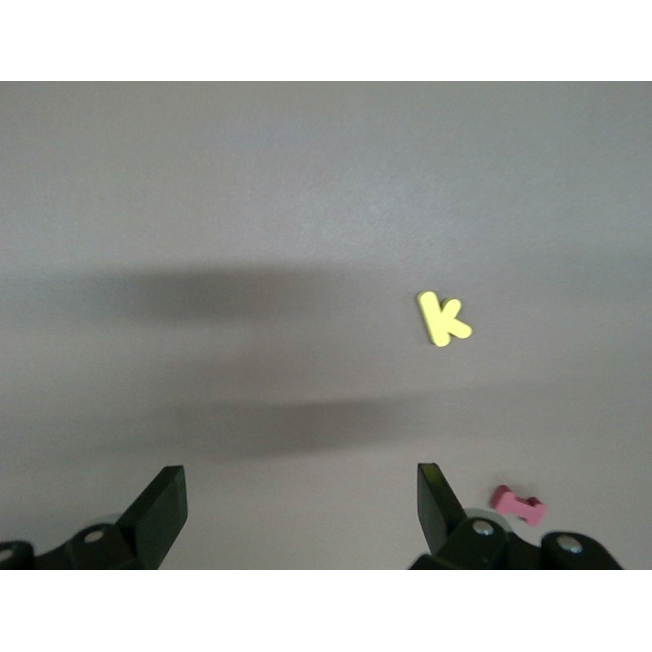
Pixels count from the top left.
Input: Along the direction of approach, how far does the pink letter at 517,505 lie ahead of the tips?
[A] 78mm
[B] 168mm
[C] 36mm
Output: [A]
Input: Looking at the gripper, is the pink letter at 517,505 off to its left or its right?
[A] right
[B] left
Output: [A]
